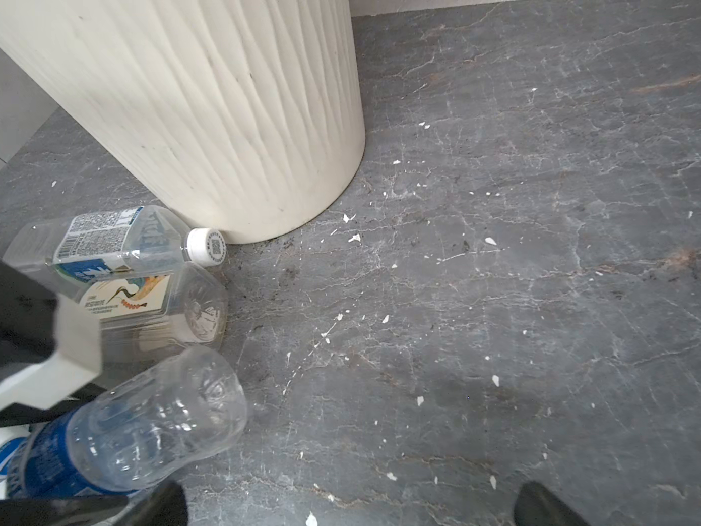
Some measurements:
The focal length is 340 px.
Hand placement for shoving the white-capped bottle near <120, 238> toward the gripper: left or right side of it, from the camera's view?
left
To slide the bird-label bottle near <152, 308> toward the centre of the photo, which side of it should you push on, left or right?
left
